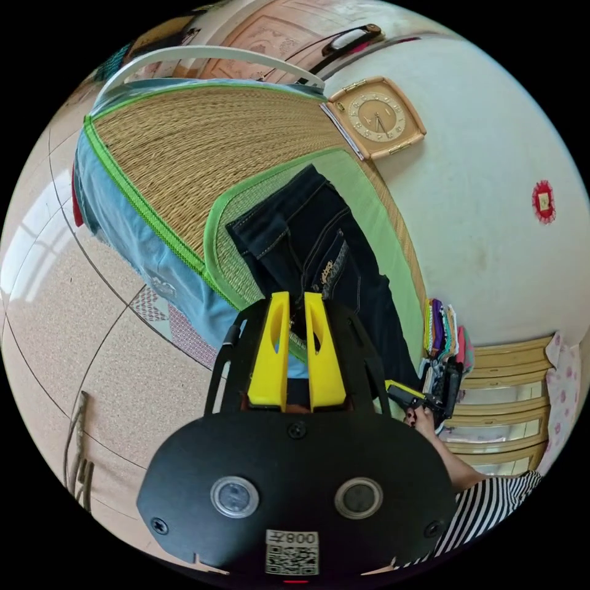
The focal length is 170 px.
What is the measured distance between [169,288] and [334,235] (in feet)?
1.168

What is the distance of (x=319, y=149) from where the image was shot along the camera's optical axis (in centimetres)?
41.9

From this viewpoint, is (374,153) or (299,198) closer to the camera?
(299,198)

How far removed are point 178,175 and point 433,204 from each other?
1.222 metres

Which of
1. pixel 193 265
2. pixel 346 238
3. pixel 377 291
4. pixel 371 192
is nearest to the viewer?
pixel 193 265

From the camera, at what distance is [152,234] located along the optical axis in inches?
6.71

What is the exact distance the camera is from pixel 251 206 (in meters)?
0.241

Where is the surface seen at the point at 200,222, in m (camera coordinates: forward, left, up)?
(0.197, 0.130, 0.105)

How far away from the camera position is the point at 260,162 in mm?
269

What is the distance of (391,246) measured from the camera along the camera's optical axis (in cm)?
70.8

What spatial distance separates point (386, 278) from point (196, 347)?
2.930ft

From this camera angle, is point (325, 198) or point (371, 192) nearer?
point (325, 198)

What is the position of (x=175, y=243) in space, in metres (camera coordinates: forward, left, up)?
(0.174, 0.150, 0.070)

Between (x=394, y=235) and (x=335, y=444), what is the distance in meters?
0.940

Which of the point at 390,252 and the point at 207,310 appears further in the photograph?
the point at 390,252

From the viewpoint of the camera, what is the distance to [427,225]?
875 mm

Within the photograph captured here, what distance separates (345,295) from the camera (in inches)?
14.14

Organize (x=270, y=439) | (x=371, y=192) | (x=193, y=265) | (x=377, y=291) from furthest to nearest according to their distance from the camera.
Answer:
(x=371, y=192), (x=377, y=291), (x=193, y=265), (x=270, y=439)

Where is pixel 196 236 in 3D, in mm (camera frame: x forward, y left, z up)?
(192, 130, 83)

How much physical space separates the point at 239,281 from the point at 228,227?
76 mm

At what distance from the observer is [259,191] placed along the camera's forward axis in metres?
0.253

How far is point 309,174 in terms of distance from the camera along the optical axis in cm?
26.6

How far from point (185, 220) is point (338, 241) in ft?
0.893
